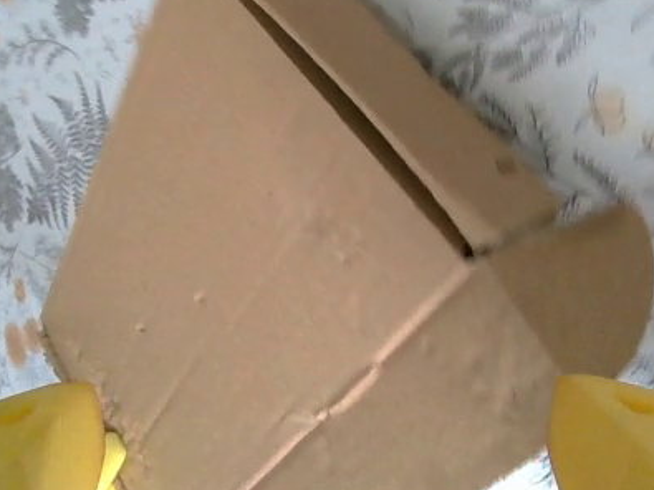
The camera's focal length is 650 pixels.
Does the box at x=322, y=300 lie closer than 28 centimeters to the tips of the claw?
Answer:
Yep
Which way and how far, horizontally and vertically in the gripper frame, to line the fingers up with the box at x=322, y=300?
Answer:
0.1 centimeters to the right / 5.9 centimeters down
